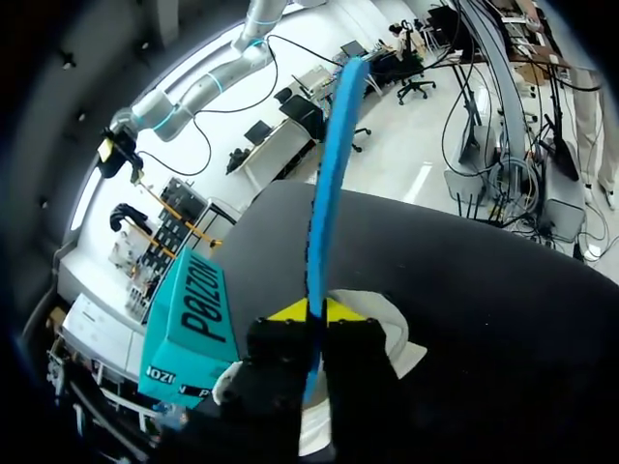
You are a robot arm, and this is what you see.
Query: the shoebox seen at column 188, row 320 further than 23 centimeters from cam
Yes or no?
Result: Yes.
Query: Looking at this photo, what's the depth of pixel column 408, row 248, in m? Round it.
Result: 0.26 meters.
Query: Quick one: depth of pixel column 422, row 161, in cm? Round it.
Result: 140 centimeters.
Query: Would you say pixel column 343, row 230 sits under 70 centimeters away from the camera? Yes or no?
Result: Yes.
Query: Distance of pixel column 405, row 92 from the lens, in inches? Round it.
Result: 84 inches.
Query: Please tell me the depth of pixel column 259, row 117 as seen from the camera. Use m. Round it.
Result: 2.69 meters.
